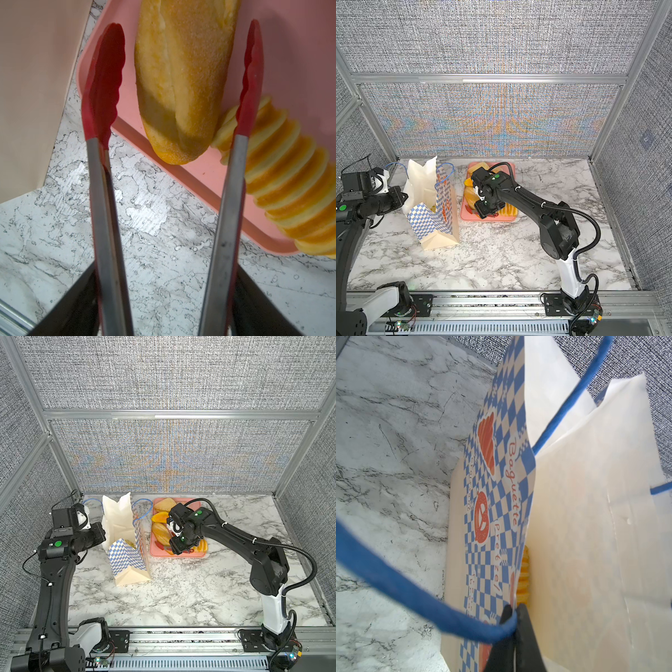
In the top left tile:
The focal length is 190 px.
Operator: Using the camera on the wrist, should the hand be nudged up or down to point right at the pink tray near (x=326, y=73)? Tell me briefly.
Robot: Up.
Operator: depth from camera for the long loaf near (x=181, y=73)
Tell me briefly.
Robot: Estimated at 12.0 centimeters.
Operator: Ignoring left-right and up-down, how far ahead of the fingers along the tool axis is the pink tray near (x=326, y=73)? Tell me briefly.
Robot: 10.7 centimeters or so.
